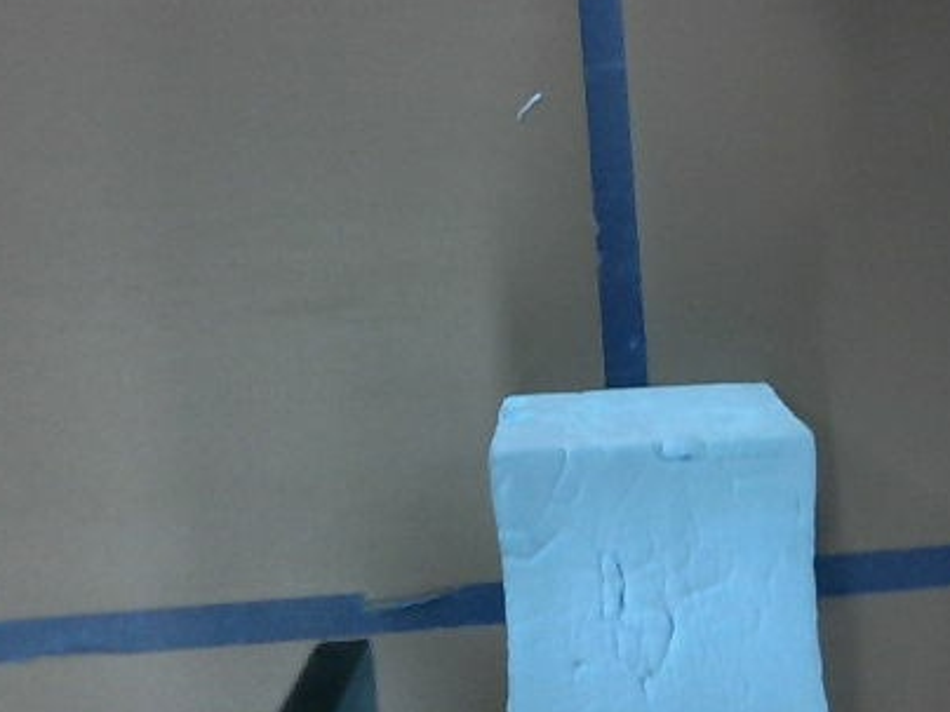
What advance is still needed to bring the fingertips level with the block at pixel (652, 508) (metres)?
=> 0.035 m
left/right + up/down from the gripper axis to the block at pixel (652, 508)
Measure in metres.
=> Left 0.006 m and up 0.011 m
